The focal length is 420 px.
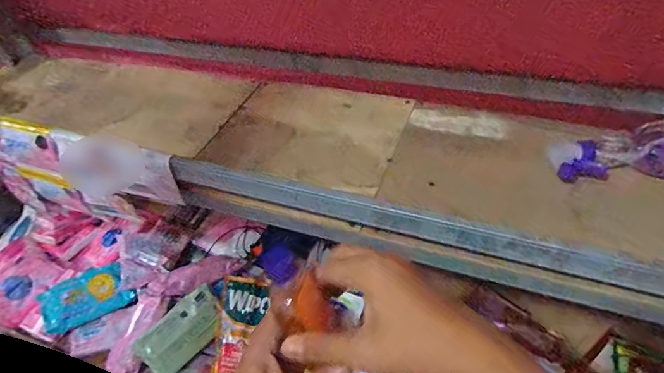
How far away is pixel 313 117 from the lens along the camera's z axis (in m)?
0.725

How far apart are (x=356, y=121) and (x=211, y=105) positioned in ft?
1.113

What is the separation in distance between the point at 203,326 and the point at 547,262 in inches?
25.83

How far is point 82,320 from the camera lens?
0.912 metres

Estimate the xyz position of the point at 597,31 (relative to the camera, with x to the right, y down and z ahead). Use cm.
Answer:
(38.1, -22.2, 59.5)

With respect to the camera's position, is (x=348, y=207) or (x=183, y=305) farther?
(x=183, y=305)

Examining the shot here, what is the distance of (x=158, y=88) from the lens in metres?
0.849

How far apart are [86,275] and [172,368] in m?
0.315

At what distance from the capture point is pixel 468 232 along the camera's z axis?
44.9cm

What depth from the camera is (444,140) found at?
2.041 ft

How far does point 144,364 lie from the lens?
0.801m

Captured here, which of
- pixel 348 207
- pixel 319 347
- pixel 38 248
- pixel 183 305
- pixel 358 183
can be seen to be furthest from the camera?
pixel 38 248

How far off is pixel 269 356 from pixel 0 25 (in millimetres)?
1107

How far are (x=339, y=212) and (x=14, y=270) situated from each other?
0.929 metres

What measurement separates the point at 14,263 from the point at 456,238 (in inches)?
41.63

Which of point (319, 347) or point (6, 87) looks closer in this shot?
point (319, 347)

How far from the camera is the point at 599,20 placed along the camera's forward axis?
0.589 metres

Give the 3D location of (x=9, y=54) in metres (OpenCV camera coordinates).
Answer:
(-0.816, -0.334, 1.053)

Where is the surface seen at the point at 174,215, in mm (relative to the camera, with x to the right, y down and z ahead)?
(-391, 71, 1031)

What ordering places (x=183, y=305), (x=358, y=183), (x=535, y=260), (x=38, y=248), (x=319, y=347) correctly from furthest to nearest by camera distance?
1. (x=38, y=248)
2. (x=183, y=305)
3. (x=358, y=183)
4. (x=535, y=260)
5. (x=319, y=347)

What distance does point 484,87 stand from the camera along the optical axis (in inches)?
26.20

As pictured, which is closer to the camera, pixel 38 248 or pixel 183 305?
pixel 183 305

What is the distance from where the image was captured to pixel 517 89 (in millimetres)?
649
